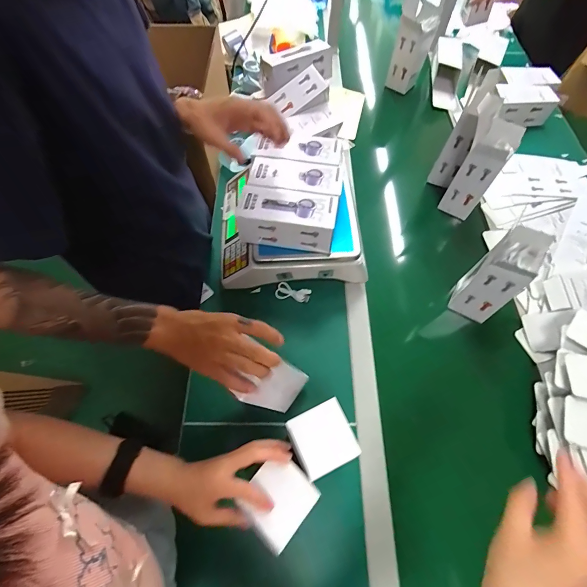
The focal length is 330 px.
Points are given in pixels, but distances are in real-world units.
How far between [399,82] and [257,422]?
1012 mm

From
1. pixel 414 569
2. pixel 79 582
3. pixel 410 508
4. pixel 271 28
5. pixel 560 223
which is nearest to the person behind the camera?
pixel 79 582

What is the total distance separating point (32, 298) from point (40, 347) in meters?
1.228

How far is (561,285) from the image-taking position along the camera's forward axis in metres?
0.622

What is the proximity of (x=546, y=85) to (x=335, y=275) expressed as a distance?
0.816m

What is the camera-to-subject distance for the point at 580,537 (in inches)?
9.39

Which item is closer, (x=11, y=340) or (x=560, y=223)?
(x=560, y=223)

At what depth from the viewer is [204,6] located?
141.0 centimetres

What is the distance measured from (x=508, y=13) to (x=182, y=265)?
1459 millimetres

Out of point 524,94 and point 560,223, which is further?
point 524,94

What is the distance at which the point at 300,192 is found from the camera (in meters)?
0.554

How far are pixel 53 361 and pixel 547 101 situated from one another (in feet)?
6.169

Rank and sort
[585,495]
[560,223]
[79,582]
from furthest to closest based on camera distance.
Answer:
[560,223], [585,495], [79,582]

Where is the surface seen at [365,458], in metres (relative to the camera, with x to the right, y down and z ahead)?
(0.119, 0.271, 0.536)

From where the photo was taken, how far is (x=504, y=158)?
631 millimetres

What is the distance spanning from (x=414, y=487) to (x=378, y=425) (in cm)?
23.5

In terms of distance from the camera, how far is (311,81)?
773mm

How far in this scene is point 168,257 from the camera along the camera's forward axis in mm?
558

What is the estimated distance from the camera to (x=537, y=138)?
92.3 cm

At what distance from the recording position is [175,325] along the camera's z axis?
0.402 meters

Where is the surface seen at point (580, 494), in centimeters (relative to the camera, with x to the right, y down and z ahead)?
(22.3, 15.6, 25.3)

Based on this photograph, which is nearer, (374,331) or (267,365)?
(267,365)

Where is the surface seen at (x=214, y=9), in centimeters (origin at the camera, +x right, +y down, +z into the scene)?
(-36.0, -129.9, 148.8)
